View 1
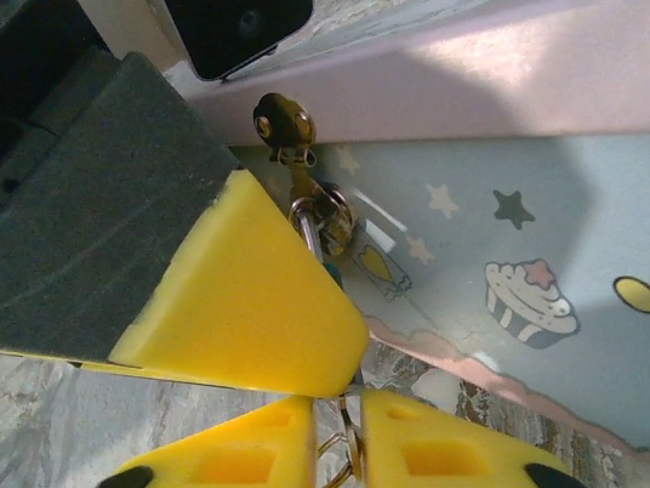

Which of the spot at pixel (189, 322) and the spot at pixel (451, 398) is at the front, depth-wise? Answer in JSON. {"estimate": "spot at pixel (189, 322)"}
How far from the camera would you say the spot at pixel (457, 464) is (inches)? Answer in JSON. {"estimate_in": 2.8}
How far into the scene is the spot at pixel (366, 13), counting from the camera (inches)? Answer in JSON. {"estimate_in": 16.1}
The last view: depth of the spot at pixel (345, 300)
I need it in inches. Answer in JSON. {"estimate_in": 3.3}
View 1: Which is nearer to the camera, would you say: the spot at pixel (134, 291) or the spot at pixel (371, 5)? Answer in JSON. {"estimate": "spot at pixel (134, 291)"}
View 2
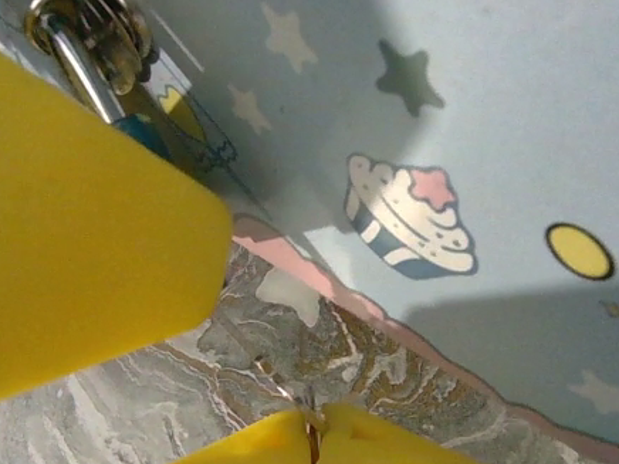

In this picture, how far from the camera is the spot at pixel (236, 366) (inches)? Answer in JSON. {"estimate_in": 6.1}
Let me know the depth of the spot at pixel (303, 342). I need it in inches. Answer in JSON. {"estimate_in": 5.9}
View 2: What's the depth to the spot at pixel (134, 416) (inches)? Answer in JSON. {"estimate_in": 6.5}
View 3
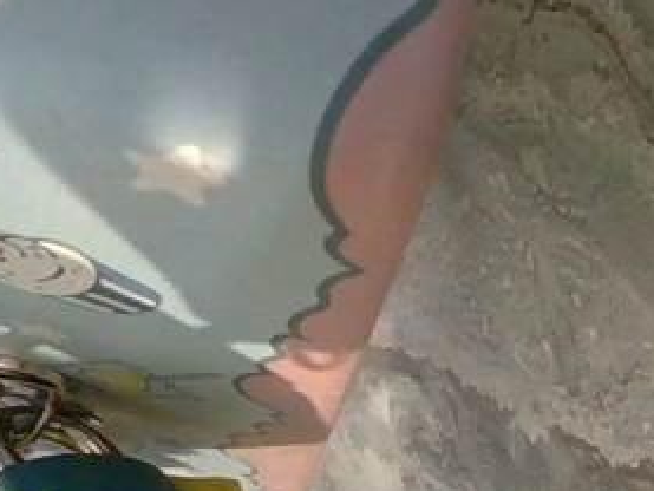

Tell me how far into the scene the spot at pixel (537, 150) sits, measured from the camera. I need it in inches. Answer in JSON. {"estimate_in": 6.9}
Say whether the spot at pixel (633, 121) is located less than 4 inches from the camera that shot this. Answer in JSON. {"estimate": false}
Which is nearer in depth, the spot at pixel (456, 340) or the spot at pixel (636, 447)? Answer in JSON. {"estimate": "spot at pixel (636, 447)"}
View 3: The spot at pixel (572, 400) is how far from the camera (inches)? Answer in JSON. {"estimate_in": 7.3}
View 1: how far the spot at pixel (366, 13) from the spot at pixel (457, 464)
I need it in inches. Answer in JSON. {"estimate_in": 16.2}
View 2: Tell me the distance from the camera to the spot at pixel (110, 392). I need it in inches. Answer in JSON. {"estimate_in": 6.8}
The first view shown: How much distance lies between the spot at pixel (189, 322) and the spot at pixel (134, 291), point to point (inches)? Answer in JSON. {"estimate_in": 0.4}
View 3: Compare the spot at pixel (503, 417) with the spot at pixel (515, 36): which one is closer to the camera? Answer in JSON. {"estimate": "spot at pixel (515, 36)"}
